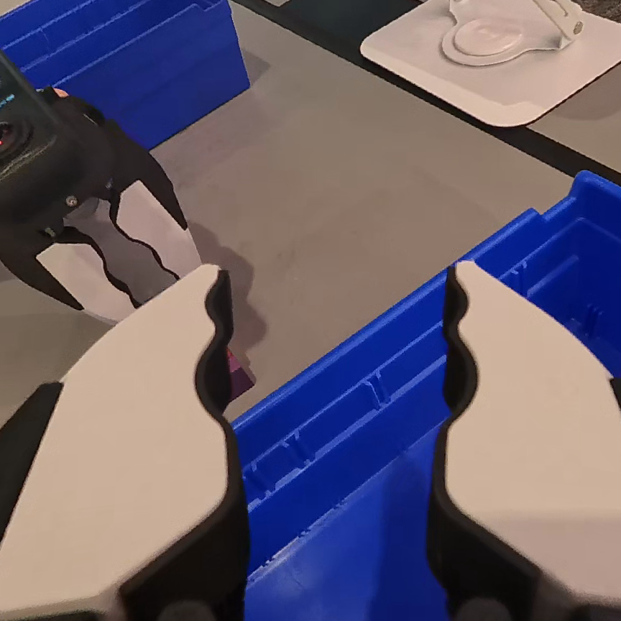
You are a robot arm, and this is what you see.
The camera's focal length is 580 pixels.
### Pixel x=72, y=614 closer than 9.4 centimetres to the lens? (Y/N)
Y

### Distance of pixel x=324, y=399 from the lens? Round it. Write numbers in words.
twenty-six centimetres

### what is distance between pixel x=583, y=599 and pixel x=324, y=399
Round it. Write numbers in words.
twenty centimetres

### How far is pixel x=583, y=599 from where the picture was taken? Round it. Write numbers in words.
six centimetres

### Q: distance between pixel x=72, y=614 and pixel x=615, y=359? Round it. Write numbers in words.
thirty-two centimetres

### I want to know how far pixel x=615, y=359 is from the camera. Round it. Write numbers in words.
thirty-two centimetres

